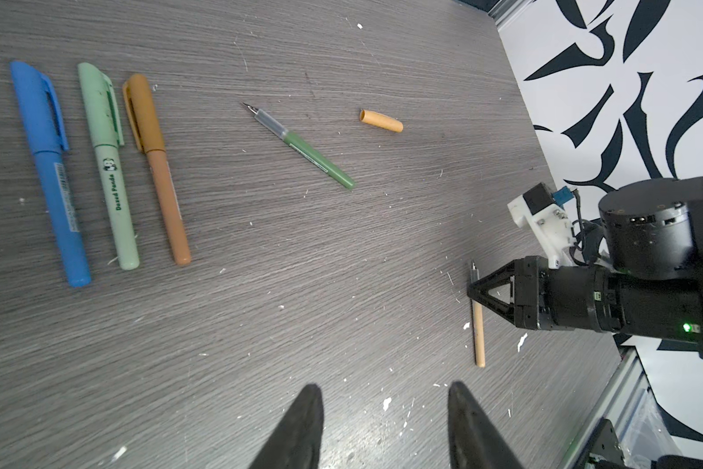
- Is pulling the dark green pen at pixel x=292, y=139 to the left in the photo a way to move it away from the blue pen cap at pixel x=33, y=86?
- No.
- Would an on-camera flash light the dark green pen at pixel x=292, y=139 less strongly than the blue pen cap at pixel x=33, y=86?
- Yes.
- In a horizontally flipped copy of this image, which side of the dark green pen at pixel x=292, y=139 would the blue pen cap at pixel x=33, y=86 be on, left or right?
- Right.
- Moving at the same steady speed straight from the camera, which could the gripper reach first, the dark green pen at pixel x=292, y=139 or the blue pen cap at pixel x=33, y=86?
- The blue pen cap.
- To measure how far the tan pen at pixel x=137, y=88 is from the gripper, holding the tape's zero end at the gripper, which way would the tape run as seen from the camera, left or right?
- Left.
